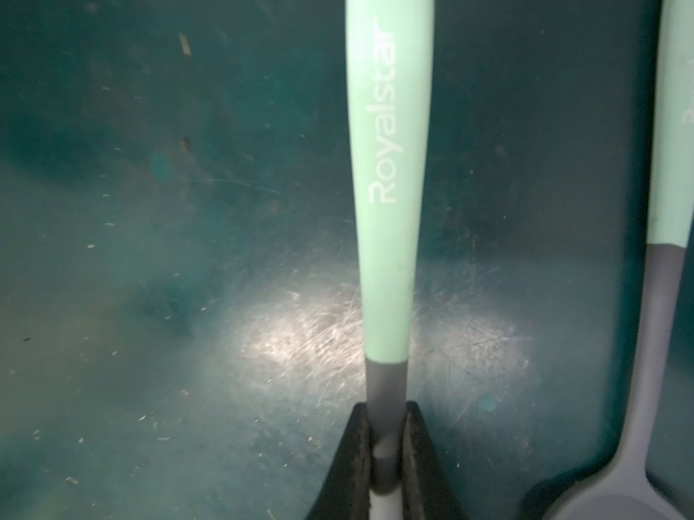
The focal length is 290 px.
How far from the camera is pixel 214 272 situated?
181mm

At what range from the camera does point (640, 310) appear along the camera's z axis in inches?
4.63

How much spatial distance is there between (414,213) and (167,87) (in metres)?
0.162

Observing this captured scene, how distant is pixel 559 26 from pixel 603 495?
0.662ft

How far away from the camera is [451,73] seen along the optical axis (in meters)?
0.119

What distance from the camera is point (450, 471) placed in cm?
16.7

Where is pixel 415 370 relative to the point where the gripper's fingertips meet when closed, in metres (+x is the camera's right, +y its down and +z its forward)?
(0.026, 0.008, 0.062)

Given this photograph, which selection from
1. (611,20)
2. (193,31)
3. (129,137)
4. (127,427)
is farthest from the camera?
(127,427)

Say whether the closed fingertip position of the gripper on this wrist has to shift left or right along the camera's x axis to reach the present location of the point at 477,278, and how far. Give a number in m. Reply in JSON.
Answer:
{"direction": "right", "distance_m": 0.052}

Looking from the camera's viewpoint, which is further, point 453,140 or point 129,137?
point 129,137

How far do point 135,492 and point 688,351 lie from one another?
14.65 inches

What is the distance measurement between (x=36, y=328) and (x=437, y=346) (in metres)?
0.281

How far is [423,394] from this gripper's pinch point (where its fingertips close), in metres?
0.075

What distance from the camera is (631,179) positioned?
0.353ft

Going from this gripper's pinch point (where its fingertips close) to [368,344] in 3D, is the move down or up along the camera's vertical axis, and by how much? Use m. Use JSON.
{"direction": "up", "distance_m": 0.028}

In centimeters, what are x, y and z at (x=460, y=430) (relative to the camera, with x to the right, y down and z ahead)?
(6.5, 8.9, 15.9)

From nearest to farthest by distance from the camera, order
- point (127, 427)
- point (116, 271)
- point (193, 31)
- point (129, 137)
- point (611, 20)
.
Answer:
point (611, 20) < point (193, 31) < point (129, 137) < point (116, 271) < point (127, 427)

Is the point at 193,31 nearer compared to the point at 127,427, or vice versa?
the point at 193,31

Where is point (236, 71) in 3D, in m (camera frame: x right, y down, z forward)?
(-0.053, -0.086, 0.148)

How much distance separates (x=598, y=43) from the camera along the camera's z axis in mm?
101

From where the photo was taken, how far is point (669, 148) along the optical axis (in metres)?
0.095

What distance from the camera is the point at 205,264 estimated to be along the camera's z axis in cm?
18.2

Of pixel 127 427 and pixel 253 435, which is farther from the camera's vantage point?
pixel 127 427

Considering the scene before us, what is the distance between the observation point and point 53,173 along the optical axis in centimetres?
19.7

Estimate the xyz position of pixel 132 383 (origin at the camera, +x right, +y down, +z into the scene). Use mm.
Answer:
(-147, 80, 225)

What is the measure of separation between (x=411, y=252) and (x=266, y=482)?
0.217 meters

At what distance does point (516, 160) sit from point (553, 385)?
0.349ft
